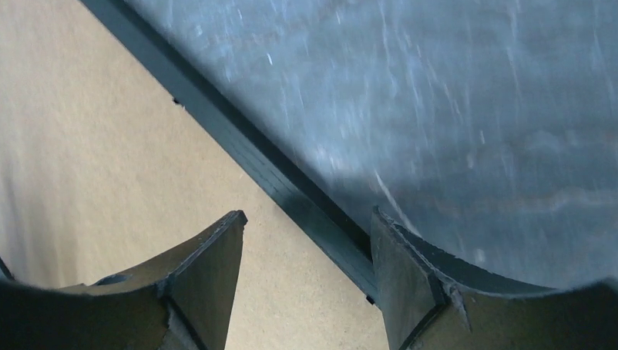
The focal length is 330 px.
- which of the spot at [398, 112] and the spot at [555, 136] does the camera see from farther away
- The spot at [398, 112]
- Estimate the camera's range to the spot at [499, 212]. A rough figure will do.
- Approximately 129 mm
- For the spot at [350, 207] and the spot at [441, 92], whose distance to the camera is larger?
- The spot at [350, 207]
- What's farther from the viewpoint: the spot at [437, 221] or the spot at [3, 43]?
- The spot at [3, 43]
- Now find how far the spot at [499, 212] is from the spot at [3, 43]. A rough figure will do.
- Approximately 391 mm
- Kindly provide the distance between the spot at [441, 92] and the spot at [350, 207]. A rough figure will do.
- Approximately 64 mm
